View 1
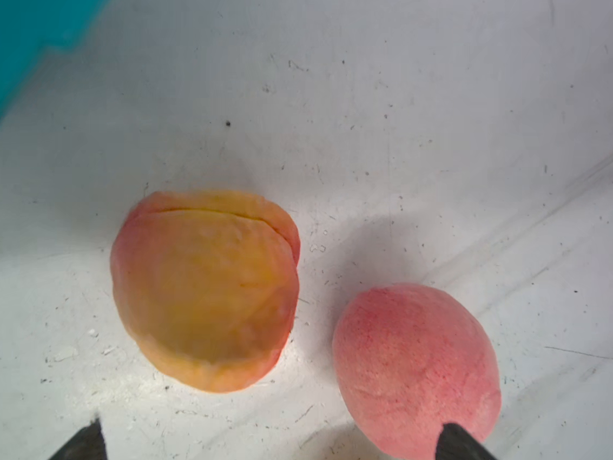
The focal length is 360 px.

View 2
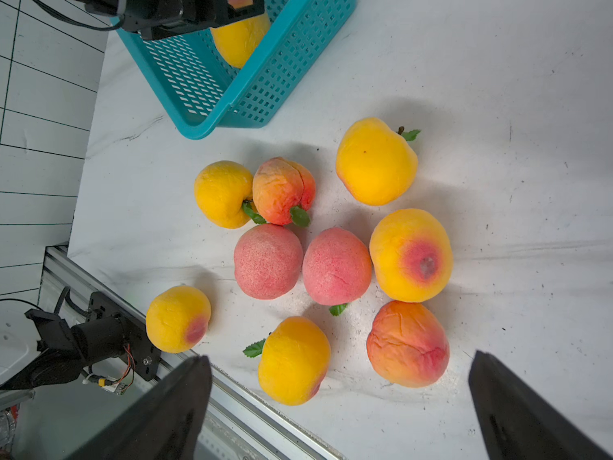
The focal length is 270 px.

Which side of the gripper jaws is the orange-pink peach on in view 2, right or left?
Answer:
right
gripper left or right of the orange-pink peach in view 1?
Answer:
right
